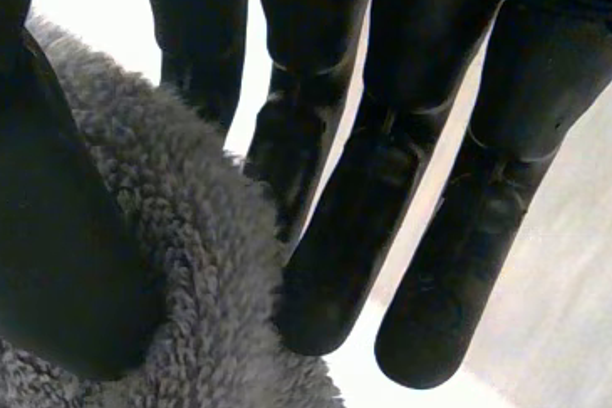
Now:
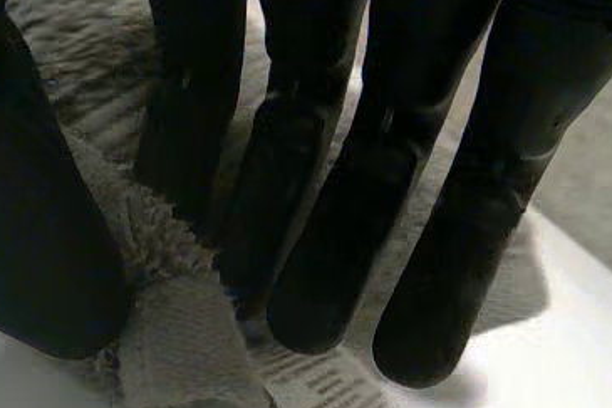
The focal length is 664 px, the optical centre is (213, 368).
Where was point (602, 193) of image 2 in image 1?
out of view
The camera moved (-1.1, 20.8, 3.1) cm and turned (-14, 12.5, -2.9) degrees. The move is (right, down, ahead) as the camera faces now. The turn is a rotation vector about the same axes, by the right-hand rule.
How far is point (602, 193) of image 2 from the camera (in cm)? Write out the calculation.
Match in image 1: out of view, so can't triangulate
Depth by eye: about 55.8 cm
